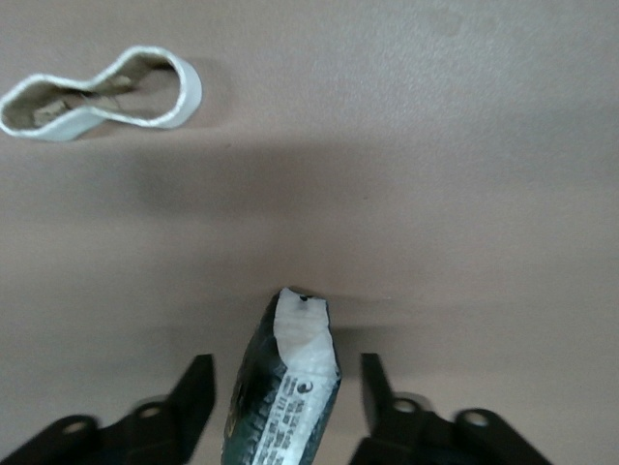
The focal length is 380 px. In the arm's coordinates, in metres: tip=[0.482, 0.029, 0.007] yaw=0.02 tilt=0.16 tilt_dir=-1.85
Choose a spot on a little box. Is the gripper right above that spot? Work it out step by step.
Little box: pixel (280, 402)
Going straight down, the gripper lands at: (287, 370)
Error right in the picture ≈ 0.002 m
Error up in the picture ≈ 0.018 m (measured parallel to the ground, though from here the point appears below the landing spot)
Picture right, in the arm's axes = (cos(yaw), sin(yaw)) = (cos(0.02), sin(0.02)) = (1.000, 0.020)
Picture up, in the arm's axes = (-sin(yaw), cos(yaw)) = (-0.020, 1.000)
Move = error right × picture right + error up × picture up = 0.002 × (1.000, 0.020) + 0.018 × (-0.020, 1.000) = (0.002, 0.018) m
New position = tip + move = (0.482, 0.029) + (0.002, 0.018) = (0.484, 0.047) m
Distance to move = √(0.002² + 0.018²) = 0.018 m
Lined up (within 0.02 m)? 0.018 < 0.02, so yes
